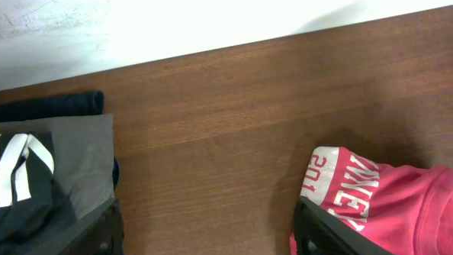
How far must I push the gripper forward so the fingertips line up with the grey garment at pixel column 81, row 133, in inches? about 8.1 inches
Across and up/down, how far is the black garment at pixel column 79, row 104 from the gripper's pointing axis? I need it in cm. left by 20.3 centimeters, down by 7.2 centimeters
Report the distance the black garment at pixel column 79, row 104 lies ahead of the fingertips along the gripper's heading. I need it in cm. about 28.7 centimeters
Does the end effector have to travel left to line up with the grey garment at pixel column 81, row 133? yep
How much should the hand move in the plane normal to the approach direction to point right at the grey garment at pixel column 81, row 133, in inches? left by 6.5 inches, down by 3.1 inches
